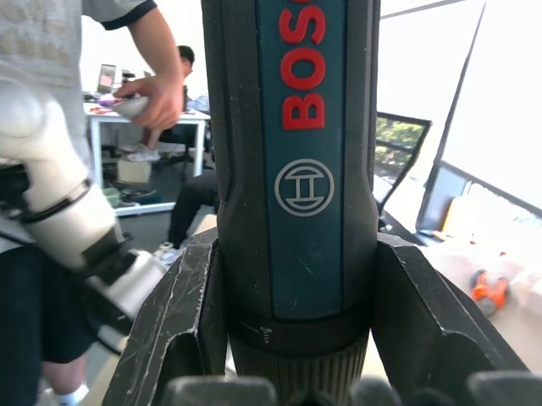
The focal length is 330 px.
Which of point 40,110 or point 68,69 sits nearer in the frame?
point 40,110

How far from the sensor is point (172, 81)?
1.871 feet

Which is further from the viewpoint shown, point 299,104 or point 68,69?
point 68,69

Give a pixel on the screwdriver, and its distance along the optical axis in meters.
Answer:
(292, 168), 0.065 meters

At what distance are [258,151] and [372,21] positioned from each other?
0.033 m

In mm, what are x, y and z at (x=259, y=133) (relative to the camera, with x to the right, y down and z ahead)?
(-3, -13, 63)

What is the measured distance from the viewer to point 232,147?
6.6cm

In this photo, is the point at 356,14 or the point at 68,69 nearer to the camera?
the point at 356,14

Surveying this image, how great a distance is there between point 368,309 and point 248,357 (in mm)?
32

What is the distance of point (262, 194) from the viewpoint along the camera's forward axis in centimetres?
6.6

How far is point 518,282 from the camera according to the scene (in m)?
0.569

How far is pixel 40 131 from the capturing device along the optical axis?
0.229 m

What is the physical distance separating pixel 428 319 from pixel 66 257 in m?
0.283

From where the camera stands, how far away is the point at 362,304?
7.9 centimetres

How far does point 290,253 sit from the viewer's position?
0.070 meters

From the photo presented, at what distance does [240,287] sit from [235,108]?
0.129 ft

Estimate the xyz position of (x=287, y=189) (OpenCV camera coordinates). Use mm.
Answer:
(3, -2, 66)

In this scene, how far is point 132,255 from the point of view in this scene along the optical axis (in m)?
0.288
